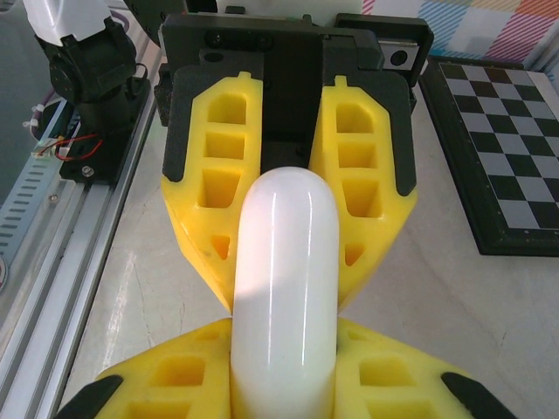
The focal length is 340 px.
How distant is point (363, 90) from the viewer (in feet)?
0.33

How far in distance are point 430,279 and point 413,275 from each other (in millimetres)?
20

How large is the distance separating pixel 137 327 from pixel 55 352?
74mm

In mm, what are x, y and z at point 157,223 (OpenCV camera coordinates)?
(-140, 16, 408)

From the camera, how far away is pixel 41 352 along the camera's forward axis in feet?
1.05

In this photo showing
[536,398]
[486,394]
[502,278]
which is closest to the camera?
[486,394]

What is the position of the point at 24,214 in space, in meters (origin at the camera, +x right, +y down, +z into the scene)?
(-0.293, 0.004, 0.396)

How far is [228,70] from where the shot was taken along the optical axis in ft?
0.33

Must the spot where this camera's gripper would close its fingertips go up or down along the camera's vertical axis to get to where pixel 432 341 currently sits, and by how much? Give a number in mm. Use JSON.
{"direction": "down", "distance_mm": 106}

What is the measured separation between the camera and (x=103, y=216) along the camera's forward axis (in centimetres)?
40.9

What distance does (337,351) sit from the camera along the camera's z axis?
0.238 ft

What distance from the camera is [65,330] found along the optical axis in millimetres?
333

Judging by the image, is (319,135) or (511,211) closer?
(319,135)

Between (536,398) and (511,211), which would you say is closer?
(536,398)

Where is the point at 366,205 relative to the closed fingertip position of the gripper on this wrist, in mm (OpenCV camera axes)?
(24, -36, 2)

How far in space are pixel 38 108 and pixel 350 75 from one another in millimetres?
520

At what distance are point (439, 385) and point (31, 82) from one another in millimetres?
660

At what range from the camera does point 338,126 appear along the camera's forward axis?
101 millimetres

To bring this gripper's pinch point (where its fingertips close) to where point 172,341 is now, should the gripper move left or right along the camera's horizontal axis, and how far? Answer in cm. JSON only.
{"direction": "left", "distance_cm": 2.5}

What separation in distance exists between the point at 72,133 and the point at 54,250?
0.573 feet

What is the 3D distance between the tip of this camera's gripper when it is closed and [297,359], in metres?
0.03

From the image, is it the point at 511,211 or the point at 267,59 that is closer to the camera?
the point at 267,59

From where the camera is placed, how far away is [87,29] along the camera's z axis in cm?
35.0

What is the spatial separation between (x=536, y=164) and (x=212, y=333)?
0.55 metres

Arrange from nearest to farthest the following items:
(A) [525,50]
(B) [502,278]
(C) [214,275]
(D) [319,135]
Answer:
(C) [214,275]
(D) [319,135]
(B) [502,278]
(A) [525,50]

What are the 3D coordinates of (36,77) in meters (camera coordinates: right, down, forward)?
(-0.376, -0.210, 0.535)

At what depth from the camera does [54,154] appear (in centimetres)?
43.5
